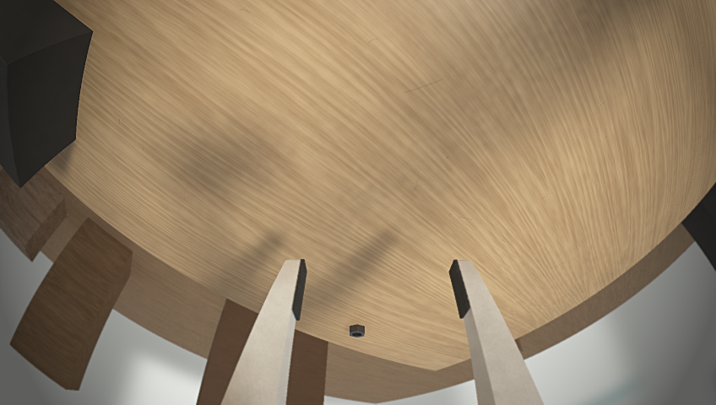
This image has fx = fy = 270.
Laterally, the nut lies away from the gripper tips by 1.3 cm to the left.
The along-axis distance from the fingertips to the nut works out to 4.4 cm.
Lining my fingers up with point (577, 174) takes a sideways move of 14.3 cm to the right.
